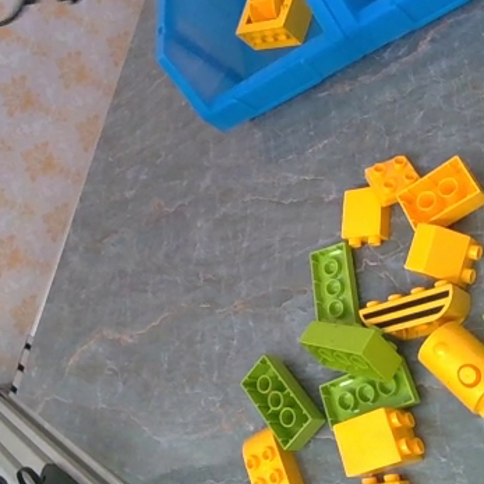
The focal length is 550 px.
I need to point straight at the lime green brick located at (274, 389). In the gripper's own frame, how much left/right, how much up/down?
right 4.0 cm, down 21.6 cm
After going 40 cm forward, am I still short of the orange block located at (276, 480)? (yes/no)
no
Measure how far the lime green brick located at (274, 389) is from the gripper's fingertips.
32.7 cm
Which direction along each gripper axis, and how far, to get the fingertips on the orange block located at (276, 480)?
right 4.0 cm, down 25.5 cm, forward 19.5 cm
